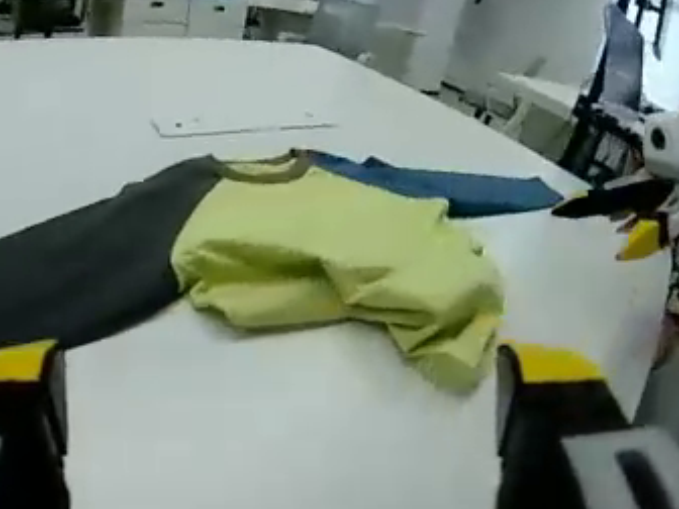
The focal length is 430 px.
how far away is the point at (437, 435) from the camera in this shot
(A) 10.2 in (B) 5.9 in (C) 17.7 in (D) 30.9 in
(A)
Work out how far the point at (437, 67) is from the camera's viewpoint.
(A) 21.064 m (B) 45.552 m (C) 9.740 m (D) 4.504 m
(D)
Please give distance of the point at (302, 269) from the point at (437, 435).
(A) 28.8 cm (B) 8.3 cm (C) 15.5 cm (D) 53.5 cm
(C)
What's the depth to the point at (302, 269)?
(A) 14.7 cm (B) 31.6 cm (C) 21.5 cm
(B)
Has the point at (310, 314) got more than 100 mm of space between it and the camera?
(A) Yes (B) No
(A)
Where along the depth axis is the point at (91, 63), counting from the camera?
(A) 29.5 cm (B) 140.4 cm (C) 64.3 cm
(C)
